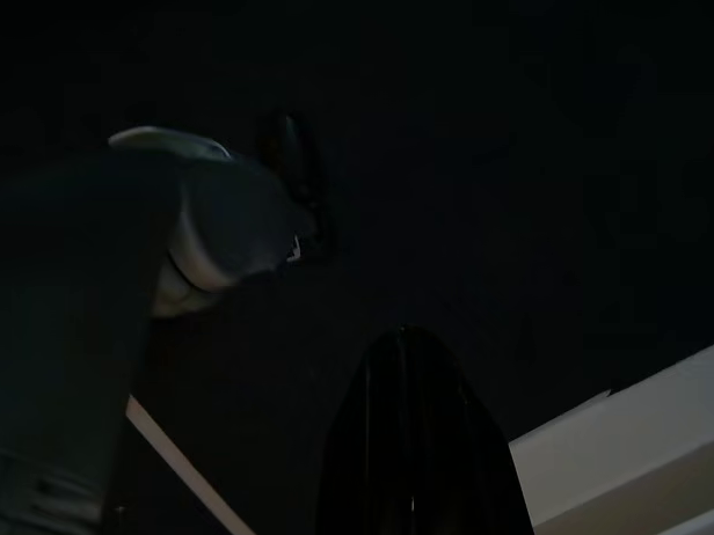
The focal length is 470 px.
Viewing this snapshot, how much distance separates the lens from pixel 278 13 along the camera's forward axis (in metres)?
0.510

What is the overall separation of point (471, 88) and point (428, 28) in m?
0.081

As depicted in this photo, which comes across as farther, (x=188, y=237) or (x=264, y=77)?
(x=264, y=77)

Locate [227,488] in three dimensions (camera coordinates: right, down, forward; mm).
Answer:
(-194, 332, 706)

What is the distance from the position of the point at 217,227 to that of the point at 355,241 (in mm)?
361

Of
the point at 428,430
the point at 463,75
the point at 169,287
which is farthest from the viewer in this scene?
the point at 463,75

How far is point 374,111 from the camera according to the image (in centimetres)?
53.6

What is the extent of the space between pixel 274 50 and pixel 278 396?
17.39 inches

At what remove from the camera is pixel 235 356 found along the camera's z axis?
2.066 feet

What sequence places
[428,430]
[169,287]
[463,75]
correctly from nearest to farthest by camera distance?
[428,430] < [169,287] < [463,75]

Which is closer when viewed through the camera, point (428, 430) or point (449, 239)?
point (428, 430)

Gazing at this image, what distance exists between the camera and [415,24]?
512 millimetres

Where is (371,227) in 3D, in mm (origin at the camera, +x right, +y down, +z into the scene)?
(18, -49, 571)

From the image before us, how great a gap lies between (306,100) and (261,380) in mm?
370

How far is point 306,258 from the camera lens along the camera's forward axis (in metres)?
0.583

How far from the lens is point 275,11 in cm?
50.9

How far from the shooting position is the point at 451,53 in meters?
0.519

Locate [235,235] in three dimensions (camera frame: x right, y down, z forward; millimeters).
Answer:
(-60, -16, 233)

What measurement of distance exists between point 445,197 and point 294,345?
0.894 ft

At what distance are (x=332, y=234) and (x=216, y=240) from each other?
35.8 centimetres

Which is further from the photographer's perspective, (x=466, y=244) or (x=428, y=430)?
(x=466, y=244)

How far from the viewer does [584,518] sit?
0.588 metres

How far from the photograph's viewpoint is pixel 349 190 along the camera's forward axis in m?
0.560
